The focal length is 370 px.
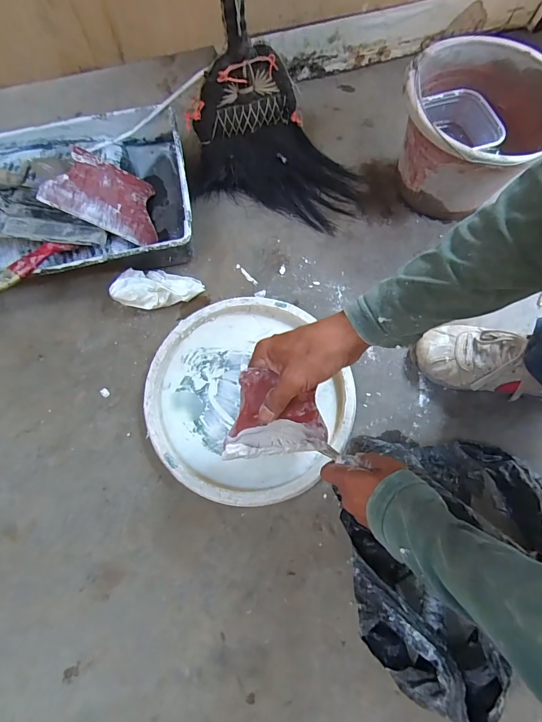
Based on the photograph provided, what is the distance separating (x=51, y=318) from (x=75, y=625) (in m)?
0.425

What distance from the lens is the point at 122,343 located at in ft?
1.856

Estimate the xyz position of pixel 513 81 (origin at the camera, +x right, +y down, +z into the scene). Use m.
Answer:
(0.393, -0.453, 0.595)

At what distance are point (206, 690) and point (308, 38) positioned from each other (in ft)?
3.336

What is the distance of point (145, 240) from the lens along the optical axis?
0.603 metres

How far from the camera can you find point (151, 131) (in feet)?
2.112

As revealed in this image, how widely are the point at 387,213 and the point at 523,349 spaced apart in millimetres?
321

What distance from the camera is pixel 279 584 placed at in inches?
18.57

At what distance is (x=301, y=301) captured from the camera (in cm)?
59.4

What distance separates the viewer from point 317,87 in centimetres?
73.2

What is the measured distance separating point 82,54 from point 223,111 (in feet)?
0.757

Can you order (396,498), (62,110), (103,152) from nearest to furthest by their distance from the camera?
(396,498)
(103,152)
(62,110)

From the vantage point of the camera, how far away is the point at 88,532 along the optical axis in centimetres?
48.6

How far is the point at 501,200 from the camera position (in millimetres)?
283

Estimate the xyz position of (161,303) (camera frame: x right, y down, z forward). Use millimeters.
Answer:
(-171, -89, 573)

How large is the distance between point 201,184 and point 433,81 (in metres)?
0.408

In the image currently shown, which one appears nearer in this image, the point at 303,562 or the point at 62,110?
the point at 303,562

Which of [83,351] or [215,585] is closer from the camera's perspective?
[215,585]

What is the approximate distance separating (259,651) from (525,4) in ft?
4.118

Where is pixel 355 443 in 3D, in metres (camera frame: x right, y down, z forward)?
(0.120, 0.118, 0.524)

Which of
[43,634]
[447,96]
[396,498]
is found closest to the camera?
[396,498]

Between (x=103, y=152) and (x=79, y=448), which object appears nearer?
(x=79, y=448)

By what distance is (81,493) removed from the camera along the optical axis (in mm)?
498
